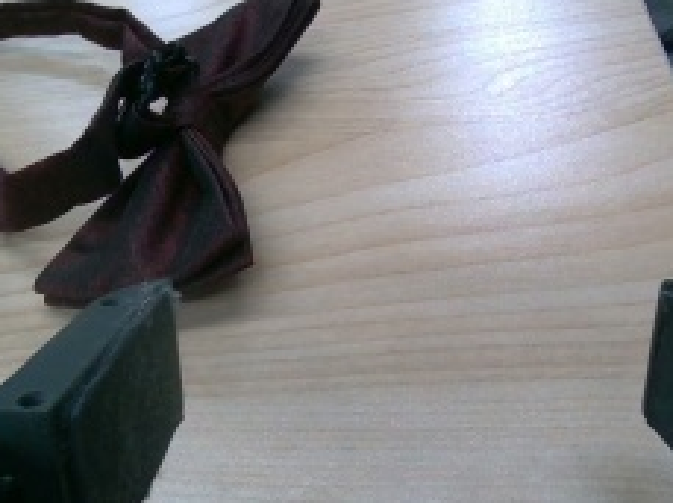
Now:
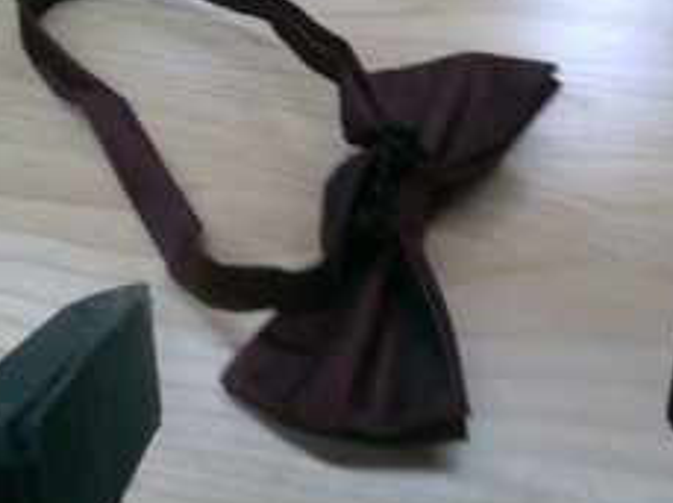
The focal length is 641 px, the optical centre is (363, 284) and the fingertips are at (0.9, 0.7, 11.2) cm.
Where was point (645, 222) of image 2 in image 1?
[420, 92]
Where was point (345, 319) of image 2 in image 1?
[139, 203]
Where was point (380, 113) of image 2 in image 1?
[152, 44]
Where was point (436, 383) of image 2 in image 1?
[217, 220]
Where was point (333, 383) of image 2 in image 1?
[127, 251]
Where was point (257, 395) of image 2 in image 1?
[64, 294]
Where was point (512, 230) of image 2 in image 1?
[305, 126]
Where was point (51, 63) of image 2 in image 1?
out of view
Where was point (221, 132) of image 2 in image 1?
[45, 125]
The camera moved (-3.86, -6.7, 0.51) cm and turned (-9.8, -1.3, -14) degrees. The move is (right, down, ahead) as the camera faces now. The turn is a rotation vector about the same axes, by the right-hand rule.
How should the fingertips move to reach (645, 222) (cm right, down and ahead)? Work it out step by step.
Match in image 1: (420, 92)
Lens distortion: small
With the camera's turn undone = (420, 92) rotated by (9.8, 1.3, 14) degrees = (501, -12)
Shift in y = -12 − 222 = -234 px
Pixels from centre = -12 − 284 = -296 px
Depth = (focal length × move down − pixels from centre × move ahead) / shift = (641 × (-6.7) − (-296) × 0.51) / (-234) = (-4294.7 − (-150.96)) / (-234) = -4143.74 / (-234) = 17.7 cm
Right of the camera = (x − centre x) × depth / focal length = (645 − 363) × 17.7 / 641 = 7.8 cm
Down from the camera = (y − centre y) × depth / focal length = (222 − 284) × 17.7 / 641 = -1.7 cm
From the fingertips = (right, down, depth) − fingertips = (7.8, -1.7, 17.7) − (0.9, 0.7, 11.2) = (6.9, -2.4, 6.5) cm
Is that point where the fingertips would close? no
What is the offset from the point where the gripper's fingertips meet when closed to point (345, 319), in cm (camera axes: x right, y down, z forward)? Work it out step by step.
Match in image 1: (139, 203)
Lens distortion: small
With the camera's turn undone = (139, 203) rotated by (9.8, 1.3, 14) degrees = (186, 37)
Shift in y = 37 − 319 = -282 px
Pixels from centre = 37 − 284 = -247 px
Depth = (focal length × move down − pixels from centre × move ahead) / shift = (641 × (-6.7) − (-247) × 0.51) / (-282) = (-4294.7 − (-125.97)) / (-282) = -4168.73 / (-282) = 14.8 cm
Right of the camera = (x − centre x) × depth / focal length = (345 − 363) × 14.8 / 641 = -0.4 cm
Down from the camera = (y − centre y) × depth / focal length = (319 − 284) × 14.8 / 641 = 0.8 cm
From the fingertips = (right, down, depth) − fingertips = (-0.4, 0.8, 14.8) − (0.9, 0.7, 11.2) = (-1.3, 0.1, 3.6) cm
Is that point where the fingertips would close? no
